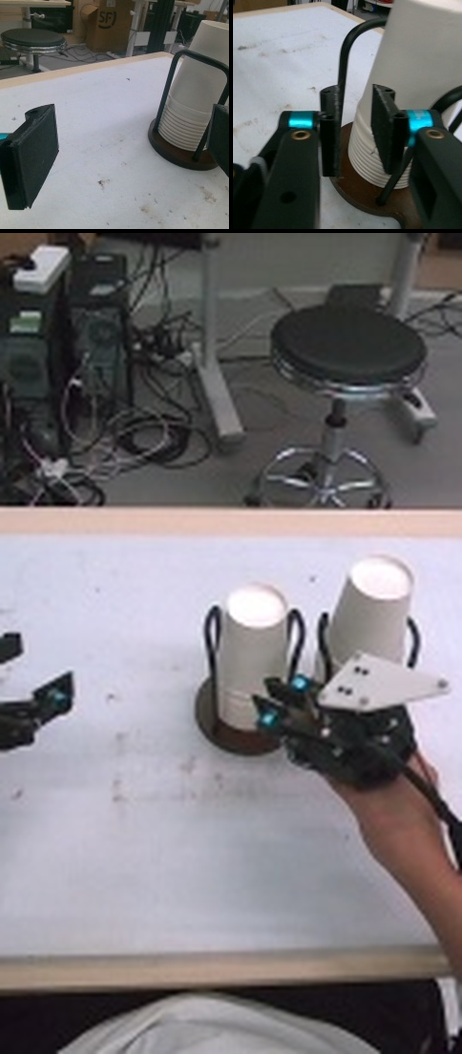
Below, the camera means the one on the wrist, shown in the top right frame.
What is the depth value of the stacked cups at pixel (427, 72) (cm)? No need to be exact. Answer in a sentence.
The stacked cups at pixel (427, 72) has a depth from the camera of 12 centimeters.
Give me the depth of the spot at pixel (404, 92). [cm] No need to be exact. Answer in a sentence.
From the viewpoint of this photo, the spot at pixel (404, 92) is 12 centimeters away.
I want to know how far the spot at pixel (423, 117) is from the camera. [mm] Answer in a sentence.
Looking through the camera, the spot at pixel (423, 117) is about 84 millimeters away.
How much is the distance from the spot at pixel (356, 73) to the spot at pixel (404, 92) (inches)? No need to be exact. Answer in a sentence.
The straight-line distance between the spot at pixel (356, 73) and the spot at pixel (404, 92) is 9 inches.
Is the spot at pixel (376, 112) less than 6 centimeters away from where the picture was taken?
nope
